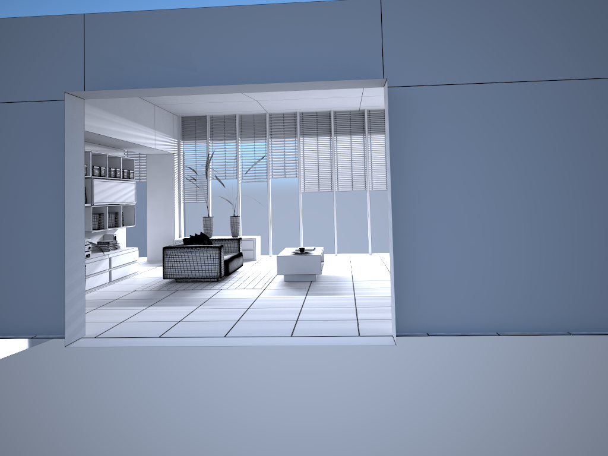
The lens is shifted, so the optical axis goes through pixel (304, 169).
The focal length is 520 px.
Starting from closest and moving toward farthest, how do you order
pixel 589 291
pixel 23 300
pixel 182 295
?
pixel 589 291
pixel 23 300
pixel 182 295

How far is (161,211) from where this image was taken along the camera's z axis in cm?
1093

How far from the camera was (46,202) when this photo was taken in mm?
4973

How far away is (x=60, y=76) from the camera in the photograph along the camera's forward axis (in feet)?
16.5

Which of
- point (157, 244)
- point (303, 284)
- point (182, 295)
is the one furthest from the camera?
point (157, 244)

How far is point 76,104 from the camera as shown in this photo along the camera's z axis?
484cm

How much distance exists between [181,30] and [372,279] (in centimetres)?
458

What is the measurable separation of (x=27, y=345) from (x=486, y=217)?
14060mm

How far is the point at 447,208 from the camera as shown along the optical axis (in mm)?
4694

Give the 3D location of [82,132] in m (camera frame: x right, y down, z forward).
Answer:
(-2.09, -0.35, 4.93)

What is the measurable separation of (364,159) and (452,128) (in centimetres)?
634

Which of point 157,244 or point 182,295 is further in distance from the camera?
point 157,244

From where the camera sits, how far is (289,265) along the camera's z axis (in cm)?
765

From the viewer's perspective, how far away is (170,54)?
495 centimetres

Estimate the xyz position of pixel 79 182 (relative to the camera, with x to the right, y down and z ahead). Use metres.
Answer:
(-2.08, 0.12, 4.85)

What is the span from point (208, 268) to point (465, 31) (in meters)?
4.96

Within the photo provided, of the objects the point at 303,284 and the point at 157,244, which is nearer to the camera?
the point at 303,284

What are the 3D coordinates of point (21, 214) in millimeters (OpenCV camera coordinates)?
(-2696, 422, 4986)

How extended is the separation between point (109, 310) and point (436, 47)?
179 inches

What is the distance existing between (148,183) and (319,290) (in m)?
5.51

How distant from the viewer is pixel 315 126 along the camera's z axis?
36.6 feet

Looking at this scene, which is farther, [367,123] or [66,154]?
[367,123]

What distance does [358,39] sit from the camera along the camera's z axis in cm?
483
